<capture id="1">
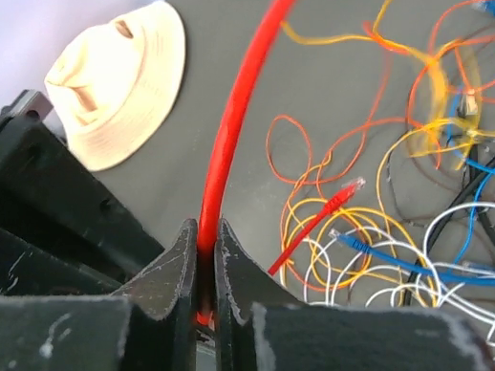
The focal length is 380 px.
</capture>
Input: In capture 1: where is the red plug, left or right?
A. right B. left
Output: A
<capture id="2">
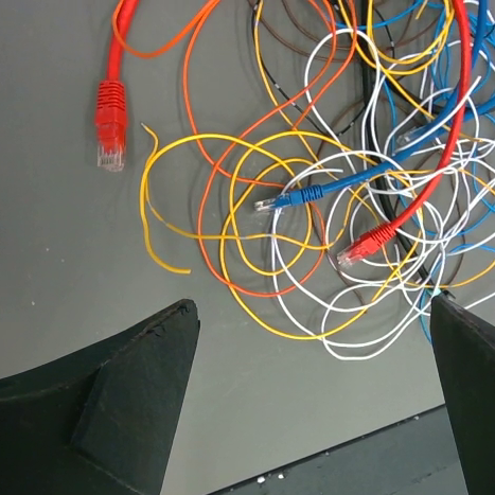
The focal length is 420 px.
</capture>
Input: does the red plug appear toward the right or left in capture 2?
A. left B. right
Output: A
